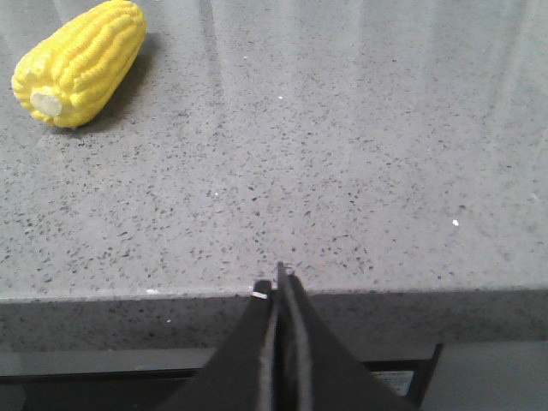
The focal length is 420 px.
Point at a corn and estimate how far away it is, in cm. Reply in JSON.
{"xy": [67, 77], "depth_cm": 24.1}
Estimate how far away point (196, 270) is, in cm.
17.4
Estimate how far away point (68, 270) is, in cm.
17.7
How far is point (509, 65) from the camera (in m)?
0.312
